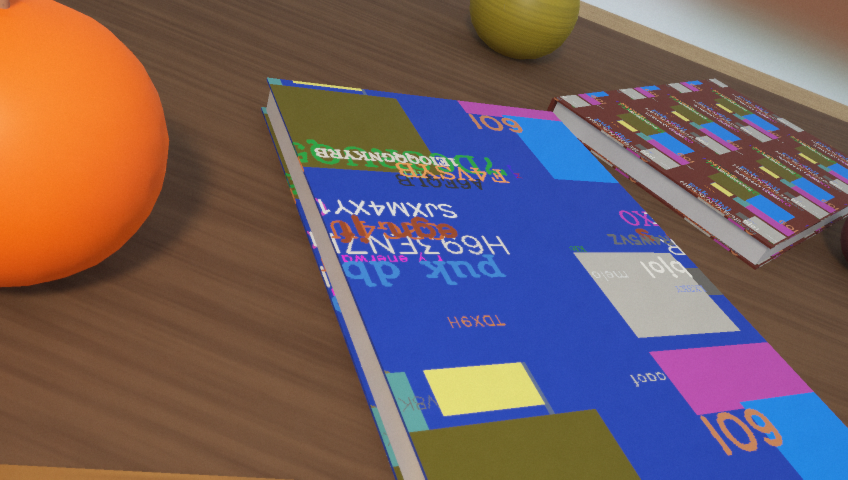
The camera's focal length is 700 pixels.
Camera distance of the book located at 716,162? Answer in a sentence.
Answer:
It's roughly 34.4 centimetres from the lens.
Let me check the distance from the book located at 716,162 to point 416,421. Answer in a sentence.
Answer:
It's about 25.2 centimetres.
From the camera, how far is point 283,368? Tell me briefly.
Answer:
17.3 centimetres.
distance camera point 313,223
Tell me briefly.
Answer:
21.6 centimetres or so.
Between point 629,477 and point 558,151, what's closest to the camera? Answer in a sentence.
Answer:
Point 629,477 is closer.
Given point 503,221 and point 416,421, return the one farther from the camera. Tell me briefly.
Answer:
Farther: point 503,221
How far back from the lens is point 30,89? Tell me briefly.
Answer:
13.3 centimetres from the camera.
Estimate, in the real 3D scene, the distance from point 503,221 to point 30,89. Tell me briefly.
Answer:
About 14.4 centimetres apart.
